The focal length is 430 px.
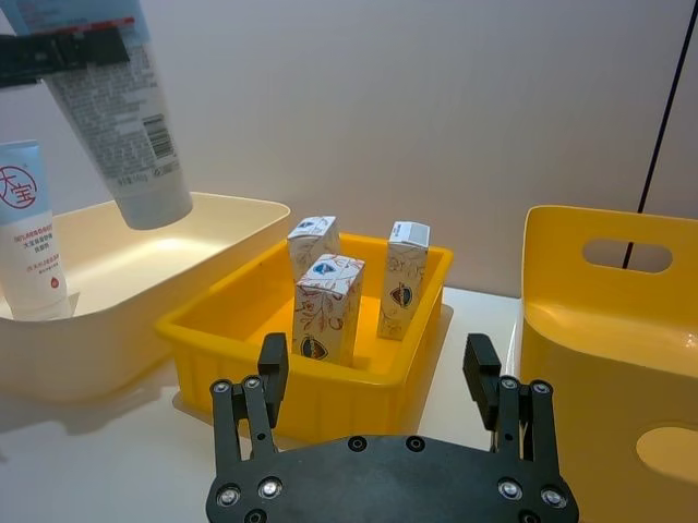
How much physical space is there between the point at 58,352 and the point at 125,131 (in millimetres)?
162

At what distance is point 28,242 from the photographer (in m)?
0.386

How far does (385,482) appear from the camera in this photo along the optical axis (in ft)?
0.351

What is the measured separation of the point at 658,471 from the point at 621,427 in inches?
1.17

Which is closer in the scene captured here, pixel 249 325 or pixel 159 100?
pixel 159 100

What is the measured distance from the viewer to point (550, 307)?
47.2 cm

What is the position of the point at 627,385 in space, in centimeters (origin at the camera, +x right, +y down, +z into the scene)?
(12.3, 5.5, 18.9)

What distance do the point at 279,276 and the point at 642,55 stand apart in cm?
40.3

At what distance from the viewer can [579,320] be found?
0.457m

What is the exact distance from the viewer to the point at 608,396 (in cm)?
19.5

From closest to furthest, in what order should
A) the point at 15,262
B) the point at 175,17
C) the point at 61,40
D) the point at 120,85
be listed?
the point at 61,40
the point at 120,85
the point at 15,262
the point at 175,17

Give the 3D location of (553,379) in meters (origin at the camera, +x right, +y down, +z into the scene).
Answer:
(0.099, 0.058, 0.209)

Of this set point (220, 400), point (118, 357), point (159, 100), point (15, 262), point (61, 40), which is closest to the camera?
point (220, 400)

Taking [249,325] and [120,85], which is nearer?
[120,85]

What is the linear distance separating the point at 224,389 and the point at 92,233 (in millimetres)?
501

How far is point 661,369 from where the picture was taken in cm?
17.9

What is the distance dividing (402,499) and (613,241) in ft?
1.449

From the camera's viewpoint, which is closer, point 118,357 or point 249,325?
point 118,357

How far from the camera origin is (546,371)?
21.1 centimetres

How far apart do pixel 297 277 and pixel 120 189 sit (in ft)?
0.546

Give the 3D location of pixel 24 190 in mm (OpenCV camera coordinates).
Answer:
(-297, -65, 386)

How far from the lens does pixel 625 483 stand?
8.36 inches

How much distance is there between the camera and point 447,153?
1.570 feet
